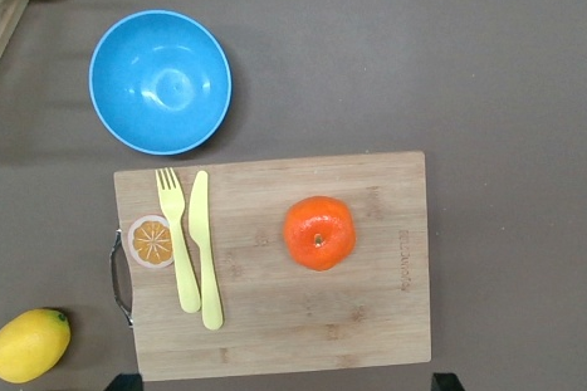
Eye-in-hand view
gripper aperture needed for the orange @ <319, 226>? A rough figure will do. 7 centimetres
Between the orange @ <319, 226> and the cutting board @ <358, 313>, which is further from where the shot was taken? The cutting board
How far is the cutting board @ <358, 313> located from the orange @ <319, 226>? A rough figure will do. 13 centimetres
